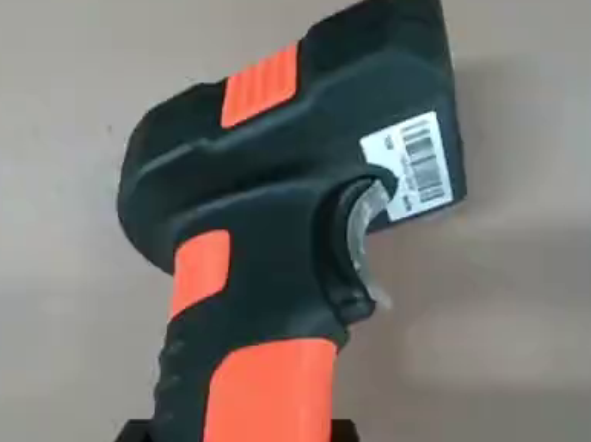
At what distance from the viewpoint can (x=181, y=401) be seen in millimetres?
129

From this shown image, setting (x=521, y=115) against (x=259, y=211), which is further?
(x=521, y=115)

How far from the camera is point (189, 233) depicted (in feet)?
0.491

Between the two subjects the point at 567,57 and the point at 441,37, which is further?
the point at 567,57

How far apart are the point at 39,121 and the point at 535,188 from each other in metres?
0.194

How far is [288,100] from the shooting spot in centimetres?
13.9

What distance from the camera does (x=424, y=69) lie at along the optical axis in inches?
5.32

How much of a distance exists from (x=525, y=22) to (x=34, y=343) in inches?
8.94

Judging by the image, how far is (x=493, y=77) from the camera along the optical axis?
21.8 cm

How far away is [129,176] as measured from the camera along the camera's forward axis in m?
0.154

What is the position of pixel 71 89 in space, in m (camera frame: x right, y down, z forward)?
(-0.090, -0.053, 0.239)

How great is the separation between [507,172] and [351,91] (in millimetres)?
104

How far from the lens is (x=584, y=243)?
214 millimetres

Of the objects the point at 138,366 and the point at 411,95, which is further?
the point at 138,366

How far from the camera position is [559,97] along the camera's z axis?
21.5 cm

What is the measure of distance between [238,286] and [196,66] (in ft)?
0.407

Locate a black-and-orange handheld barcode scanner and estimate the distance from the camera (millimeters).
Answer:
(294, 208), 141 millimeters

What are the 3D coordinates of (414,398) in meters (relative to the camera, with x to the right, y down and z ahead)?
(0.044, 0.067, 0.221)
